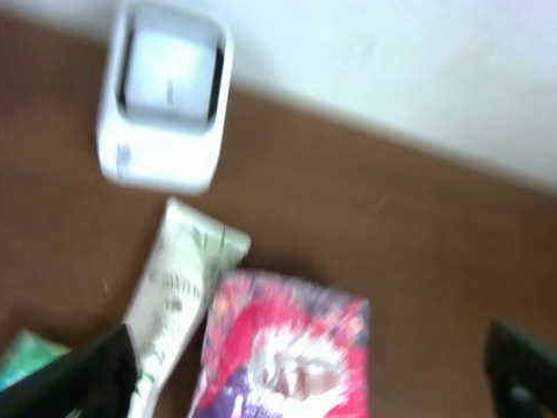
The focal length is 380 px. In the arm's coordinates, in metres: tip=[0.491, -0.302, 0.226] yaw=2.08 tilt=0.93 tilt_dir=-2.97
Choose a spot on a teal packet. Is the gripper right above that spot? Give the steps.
Teal packet: pixel (34, 352)
Spot straight below the gripper: (185, 360)
Error right in the picture ≈ -0.095 m
Error up in the picture ≈ 0.002 m
Picture right, in the arm's axes = (cos(yaw), sin(yaw)) = (cos(2.08), sin(2.08)) = (-0.487, 0.873)
Picture up, in the arm's axes = (-sin(yaw), cos(yaw)) = (-0.873, -0.487)
Move = error right · picture right + error up · picture up = -0.095 · (-0.487, 0.873) + 0.002 · (-0.873, -0.487) = (0.045, -0.084) m
Goal = tip + move = (0.491, -0.302) + (0.045, -0.084) = (0.536, -0.386) m
Length of the move = √(0.045² + (-0.084)²) = 0.095 m
Lined up (within 0.02 m)? 0.095 ≥ 0.02, so no
